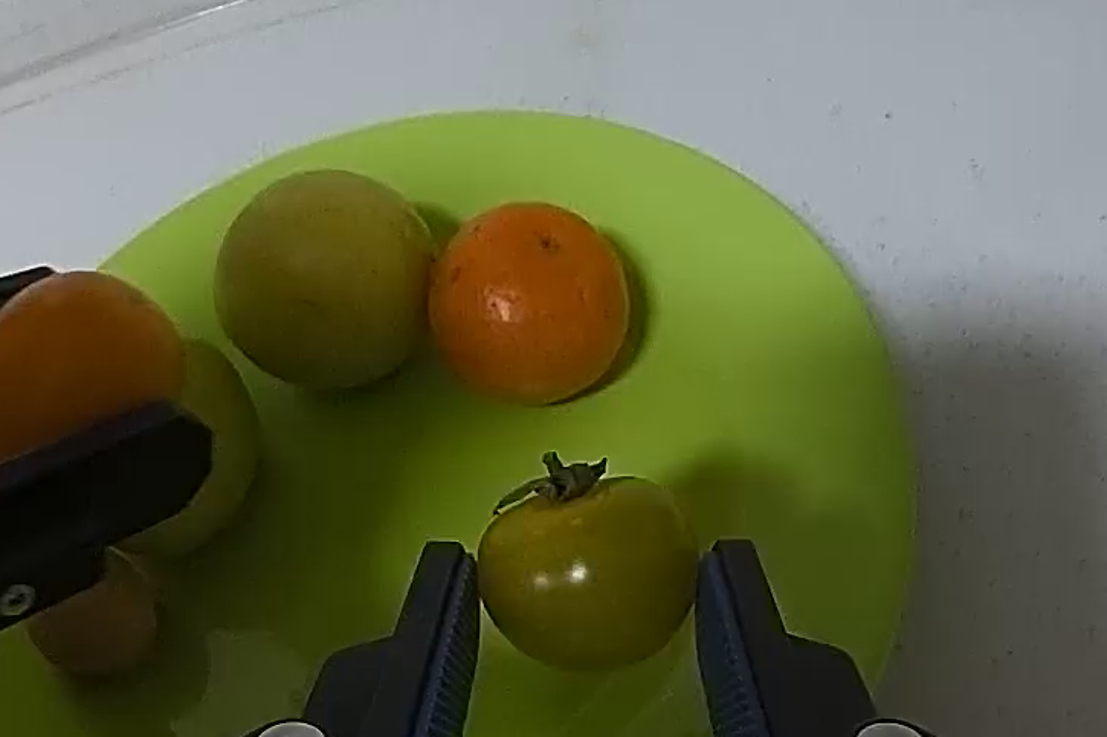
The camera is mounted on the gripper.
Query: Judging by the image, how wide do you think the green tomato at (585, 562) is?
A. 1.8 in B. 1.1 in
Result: B. 1.1 in
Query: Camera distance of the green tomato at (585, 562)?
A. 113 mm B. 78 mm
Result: A. 113 mm
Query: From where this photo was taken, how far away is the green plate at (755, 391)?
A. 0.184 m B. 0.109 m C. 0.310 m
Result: A. 0.184 m
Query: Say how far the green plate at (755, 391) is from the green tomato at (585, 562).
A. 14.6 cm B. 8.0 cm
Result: B. 8.0 cm
